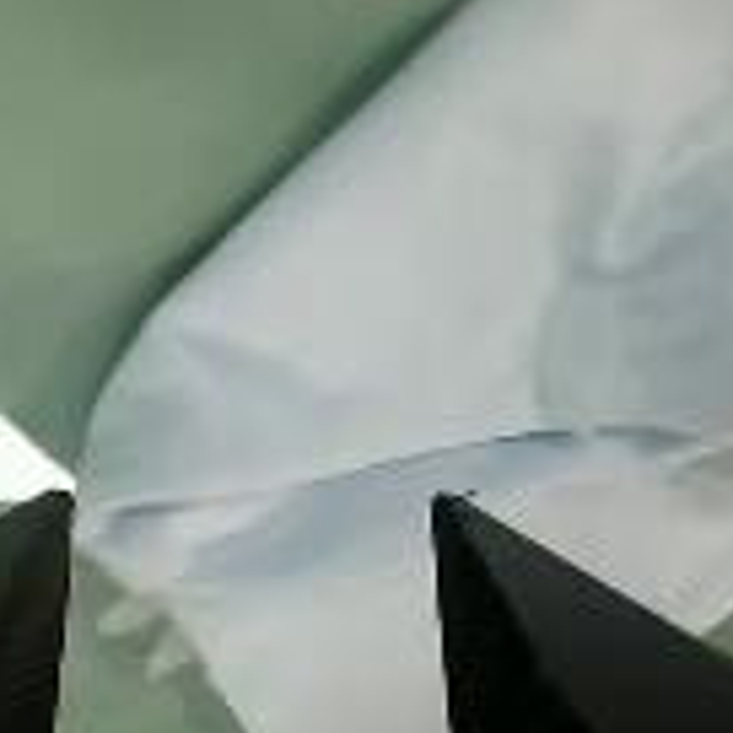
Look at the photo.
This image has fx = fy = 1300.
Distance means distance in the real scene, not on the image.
The distance from the spot at (385, 493) to the spot at (35, 261) is 11 cm.
The distance from the spot at (164, 180) to the spot at (282, 536) is 10 cm.
The distance from the spot at (724, 35) to the spot at (261, 520) is 15 cm.
Relative to the spot at (169, 88), the spot at (261, 520) is further back by 7 cm.
